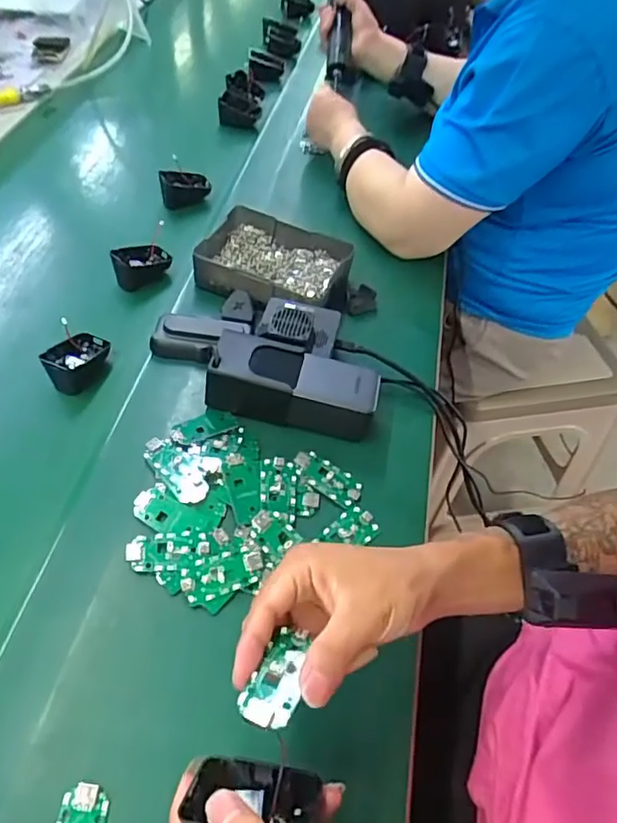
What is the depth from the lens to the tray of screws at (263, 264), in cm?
65.3
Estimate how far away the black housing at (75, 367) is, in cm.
57.6
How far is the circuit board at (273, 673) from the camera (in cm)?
31.1
